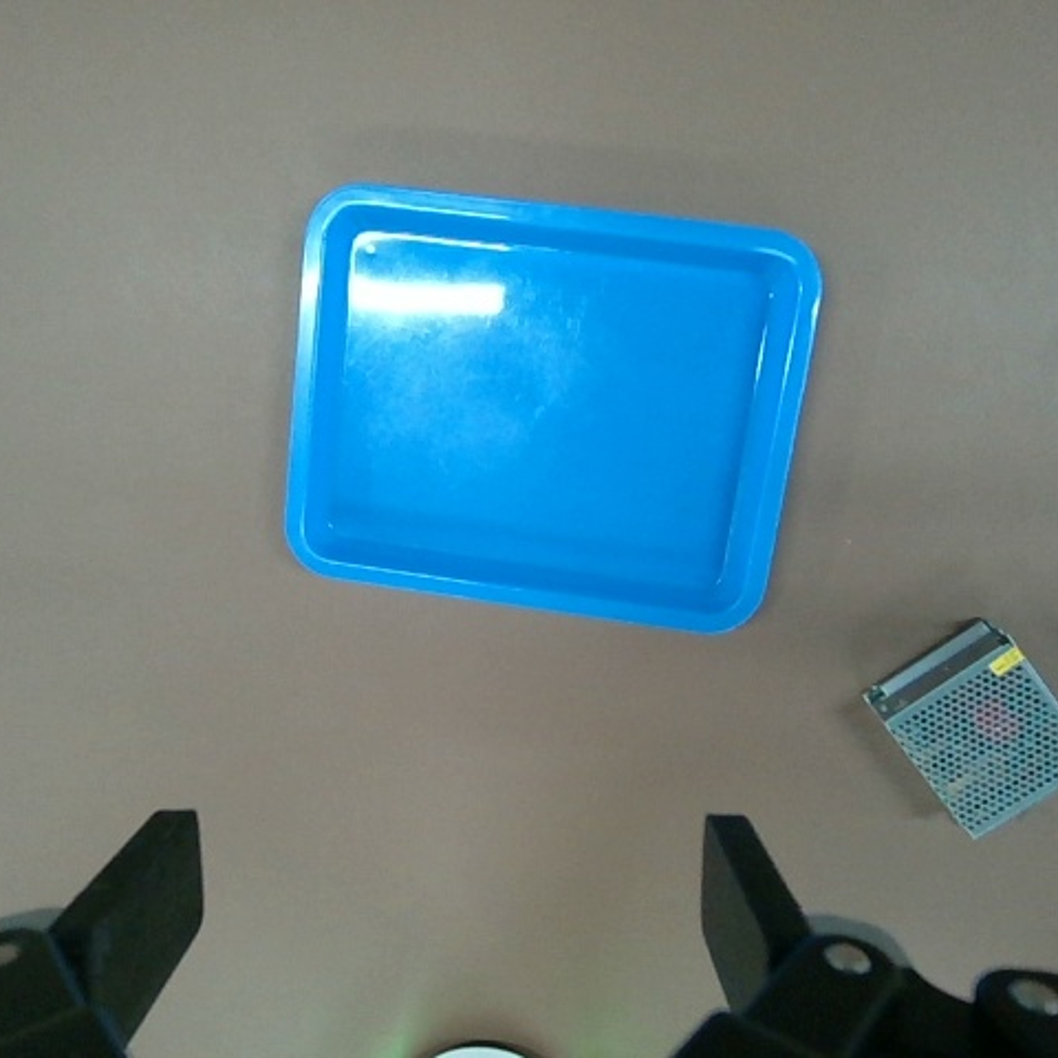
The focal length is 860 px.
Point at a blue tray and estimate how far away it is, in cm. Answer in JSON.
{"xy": [549, 395], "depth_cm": 59.1}
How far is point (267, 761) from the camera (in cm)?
66.9
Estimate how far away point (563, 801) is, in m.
0.653
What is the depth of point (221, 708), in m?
0.664
